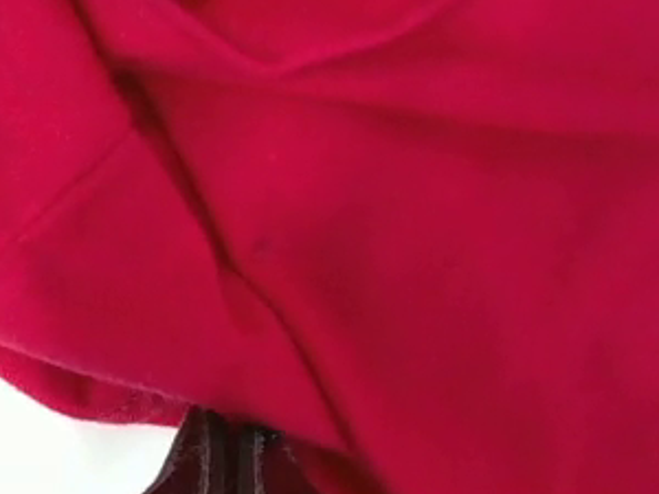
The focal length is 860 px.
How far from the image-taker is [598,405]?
0.470 ft

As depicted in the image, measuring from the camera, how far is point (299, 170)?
13.6 centimetres

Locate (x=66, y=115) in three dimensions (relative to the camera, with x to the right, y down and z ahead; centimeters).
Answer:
(-3.8, -1.9, 12.4)

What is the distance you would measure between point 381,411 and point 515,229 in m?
0.036

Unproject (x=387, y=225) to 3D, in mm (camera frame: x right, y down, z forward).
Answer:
(9, -3, 139)

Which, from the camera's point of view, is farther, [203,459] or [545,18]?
[545,18]

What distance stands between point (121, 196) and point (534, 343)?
0.229 ft

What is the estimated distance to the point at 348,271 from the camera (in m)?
0.138

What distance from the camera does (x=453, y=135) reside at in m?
0.140

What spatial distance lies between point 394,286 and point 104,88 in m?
0.054

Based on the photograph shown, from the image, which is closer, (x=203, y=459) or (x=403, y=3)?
(x=203, y=459)

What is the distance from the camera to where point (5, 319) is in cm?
11.9

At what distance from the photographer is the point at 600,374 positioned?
0.470ft

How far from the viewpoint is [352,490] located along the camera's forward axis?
140 mm

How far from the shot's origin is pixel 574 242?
143mm

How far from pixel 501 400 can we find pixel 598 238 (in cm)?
3.0

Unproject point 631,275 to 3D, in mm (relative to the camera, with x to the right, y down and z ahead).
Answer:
(48, 5, 144)

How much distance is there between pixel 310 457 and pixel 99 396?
36 mm

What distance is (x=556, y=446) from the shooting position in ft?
0.467
